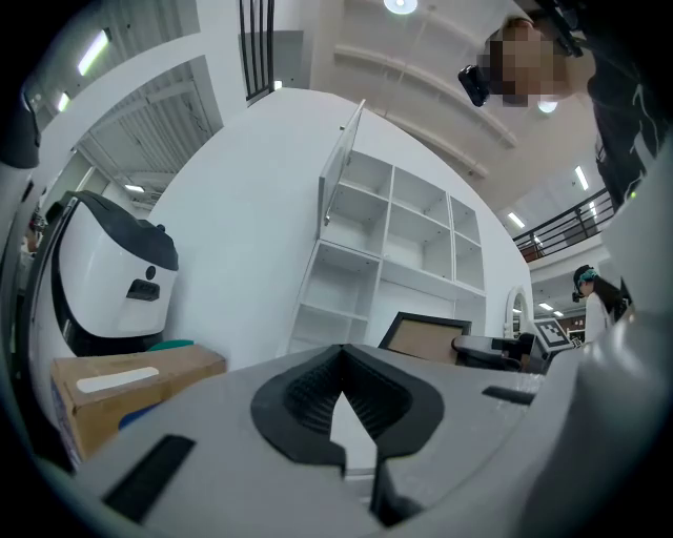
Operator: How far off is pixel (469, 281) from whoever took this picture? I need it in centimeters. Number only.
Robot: 86.7
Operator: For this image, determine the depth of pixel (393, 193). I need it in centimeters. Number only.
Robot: 106.0
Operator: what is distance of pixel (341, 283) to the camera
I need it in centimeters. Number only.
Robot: 84.6
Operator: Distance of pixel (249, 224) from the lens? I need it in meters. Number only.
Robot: 0.861
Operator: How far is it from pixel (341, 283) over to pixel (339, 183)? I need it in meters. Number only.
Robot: 0.516
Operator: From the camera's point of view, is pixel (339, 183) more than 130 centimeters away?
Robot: No
